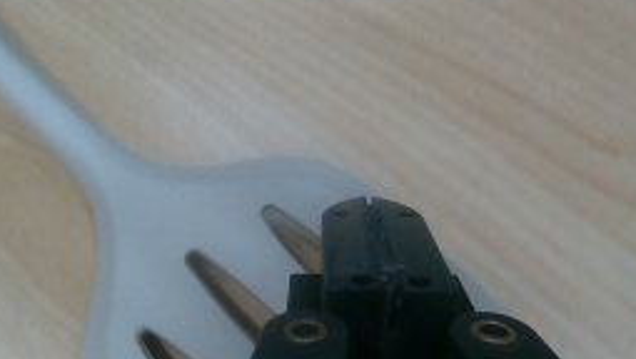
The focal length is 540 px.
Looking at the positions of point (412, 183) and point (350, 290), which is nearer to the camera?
point (350, 290)

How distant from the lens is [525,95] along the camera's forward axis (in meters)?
0.178

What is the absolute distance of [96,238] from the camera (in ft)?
0.463

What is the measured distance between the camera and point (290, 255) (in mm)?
132

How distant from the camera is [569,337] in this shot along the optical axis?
135mm

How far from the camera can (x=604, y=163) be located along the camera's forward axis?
166 mm

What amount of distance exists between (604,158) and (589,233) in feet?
0.093

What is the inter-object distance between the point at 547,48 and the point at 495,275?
0.091 m

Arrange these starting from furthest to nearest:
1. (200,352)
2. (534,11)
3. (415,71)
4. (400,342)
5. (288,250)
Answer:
(534,11), (415,71), (288,250), (200,352), (400,342)

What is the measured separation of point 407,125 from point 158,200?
7.7 cm

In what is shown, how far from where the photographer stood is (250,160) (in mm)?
157

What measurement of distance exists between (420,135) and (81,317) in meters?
0.107

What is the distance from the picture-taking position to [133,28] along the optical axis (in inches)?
7.19

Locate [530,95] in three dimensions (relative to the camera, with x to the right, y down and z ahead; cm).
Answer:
(6.9, -2.7, 17.9)

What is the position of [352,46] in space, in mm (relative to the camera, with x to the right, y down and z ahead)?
(12, -44, 185)

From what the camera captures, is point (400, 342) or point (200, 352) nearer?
point (400, 342)

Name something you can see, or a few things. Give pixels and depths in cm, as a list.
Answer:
- slotted blade [195, 233]: 13.5 cm

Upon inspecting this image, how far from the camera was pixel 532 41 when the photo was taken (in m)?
0.192
